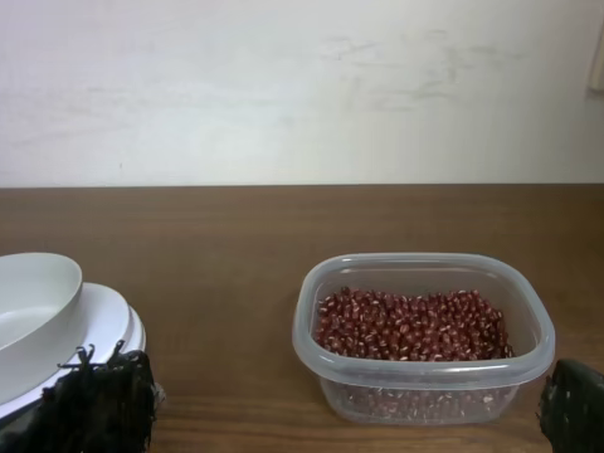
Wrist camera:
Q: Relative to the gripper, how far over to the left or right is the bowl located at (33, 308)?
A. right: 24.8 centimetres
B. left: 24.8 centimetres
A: B.
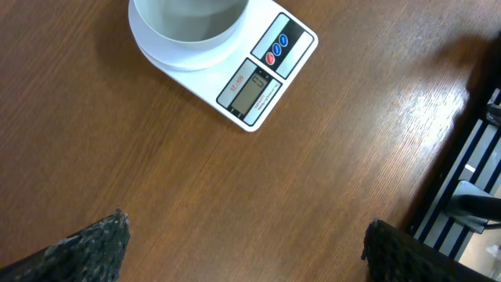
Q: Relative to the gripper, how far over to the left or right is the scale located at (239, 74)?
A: left: 1.5 centimetres
